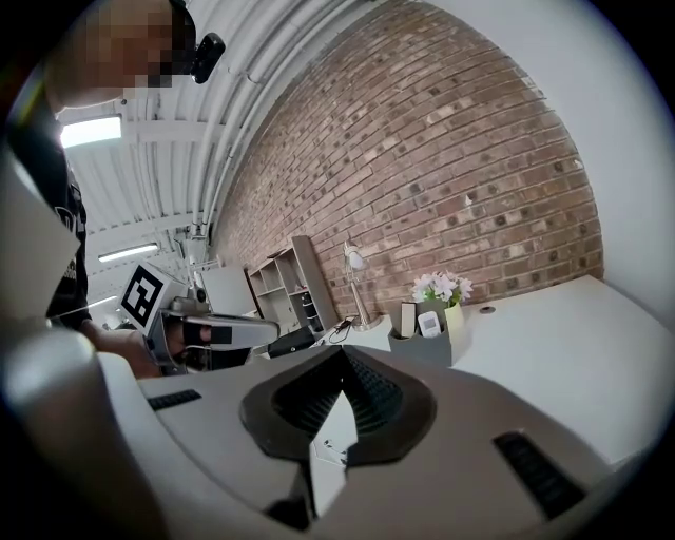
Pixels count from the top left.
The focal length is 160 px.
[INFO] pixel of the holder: x=424, y=348
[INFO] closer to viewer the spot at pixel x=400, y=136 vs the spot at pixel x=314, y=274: The spot at pixel x=400, y=136
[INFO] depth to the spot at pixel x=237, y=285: 169cm
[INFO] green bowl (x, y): Not in the image
